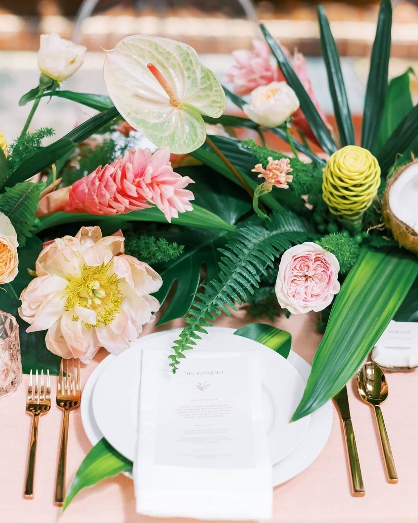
What's the overall length of the white charger plate at (281, 467)? Roughly is fine.
0.27 m
I want to know how far the long green leaf blade at (140, 216) is from the gold fork at (66, 405). Roughly is fine.
0.24 m
How far off is the gold spoon at (374, 398) from the white charger plate at (281, 467)? Roughly is fine.
0.16 m
